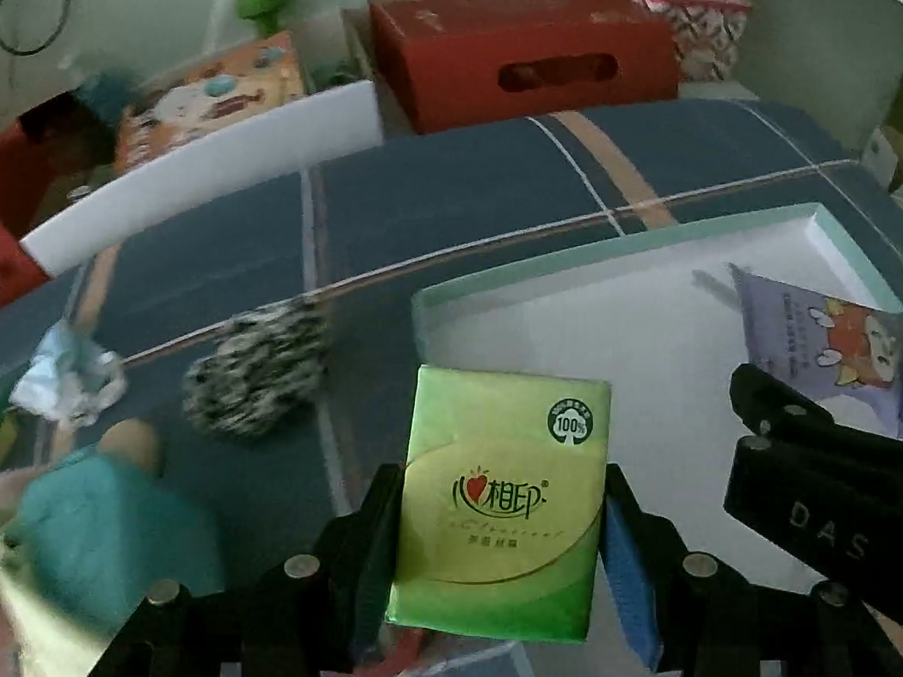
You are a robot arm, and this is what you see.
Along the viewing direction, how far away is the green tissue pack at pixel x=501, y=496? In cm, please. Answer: 10.2
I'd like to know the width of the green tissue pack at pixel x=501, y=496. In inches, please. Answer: 1.8
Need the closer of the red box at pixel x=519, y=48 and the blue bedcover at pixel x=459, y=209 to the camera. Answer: blue bedcover
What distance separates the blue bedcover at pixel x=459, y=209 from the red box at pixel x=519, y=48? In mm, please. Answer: 252
